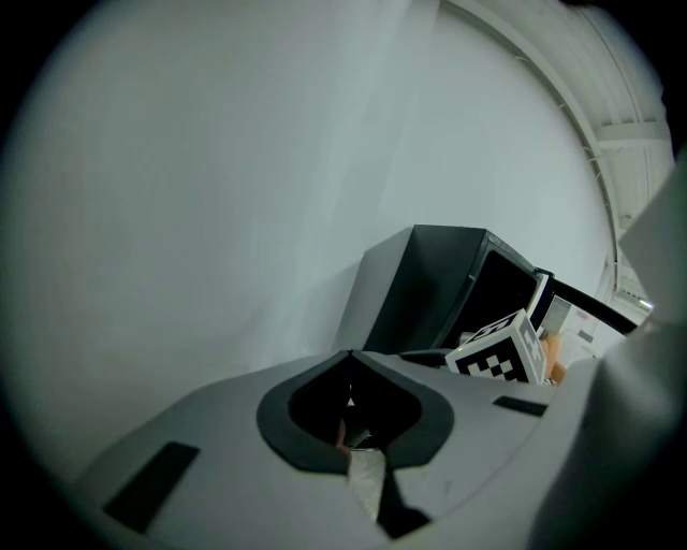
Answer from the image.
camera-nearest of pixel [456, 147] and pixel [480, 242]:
pixel [480, 242]
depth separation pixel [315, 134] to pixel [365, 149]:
4 inches
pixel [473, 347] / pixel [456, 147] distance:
32 inches
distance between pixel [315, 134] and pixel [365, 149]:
7 inches
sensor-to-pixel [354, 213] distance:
21 inches
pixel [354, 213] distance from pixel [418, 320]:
16 inches
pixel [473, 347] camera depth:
4 inches
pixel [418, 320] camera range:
17 inches
